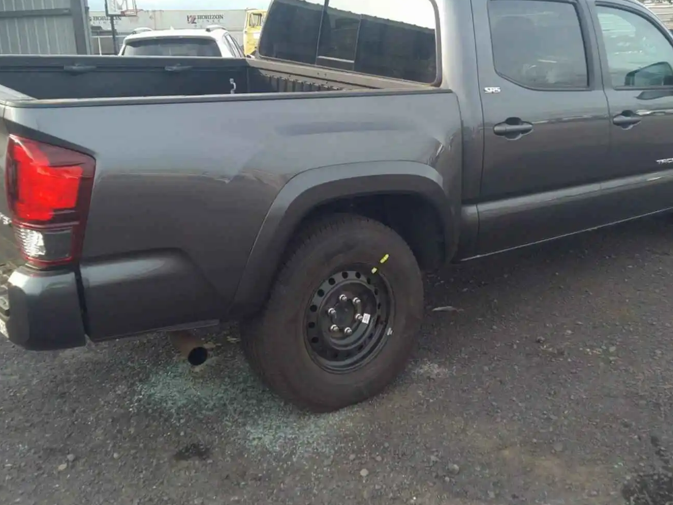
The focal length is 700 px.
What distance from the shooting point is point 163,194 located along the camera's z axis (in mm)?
2433

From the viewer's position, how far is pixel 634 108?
162 inches

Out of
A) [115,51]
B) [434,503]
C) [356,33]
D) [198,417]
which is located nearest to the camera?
[434,503]

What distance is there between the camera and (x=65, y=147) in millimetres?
2253

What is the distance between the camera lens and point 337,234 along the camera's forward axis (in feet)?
9.57

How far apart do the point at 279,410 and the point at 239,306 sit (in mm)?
673

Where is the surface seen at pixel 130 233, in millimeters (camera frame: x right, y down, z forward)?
(-702, -66, 2416)

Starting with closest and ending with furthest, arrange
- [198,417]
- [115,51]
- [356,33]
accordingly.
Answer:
1. [198,417]
2. [356,33]
3. [115,51]

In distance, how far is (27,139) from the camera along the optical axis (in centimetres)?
224

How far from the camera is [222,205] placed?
8.41 ft

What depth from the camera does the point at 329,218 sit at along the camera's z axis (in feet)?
9.75

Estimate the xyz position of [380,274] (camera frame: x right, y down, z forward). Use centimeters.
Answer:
(20, 10, 312)

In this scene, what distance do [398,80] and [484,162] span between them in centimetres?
61

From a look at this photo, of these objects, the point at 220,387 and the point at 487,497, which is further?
the point at 220,387

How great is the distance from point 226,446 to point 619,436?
164 cm

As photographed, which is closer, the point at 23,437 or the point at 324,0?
the point at 23,437

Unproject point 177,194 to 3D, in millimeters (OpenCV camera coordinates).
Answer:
(-555, -203, 2461)

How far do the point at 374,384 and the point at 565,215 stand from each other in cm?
155

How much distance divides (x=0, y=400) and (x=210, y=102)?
178 cm

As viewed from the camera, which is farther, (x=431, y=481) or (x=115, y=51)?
(x=115, y=51)

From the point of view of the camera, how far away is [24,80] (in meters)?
3.85

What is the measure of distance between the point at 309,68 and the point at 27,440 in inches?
97.0

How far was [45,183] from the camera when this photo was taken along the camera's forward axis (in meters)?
2.25
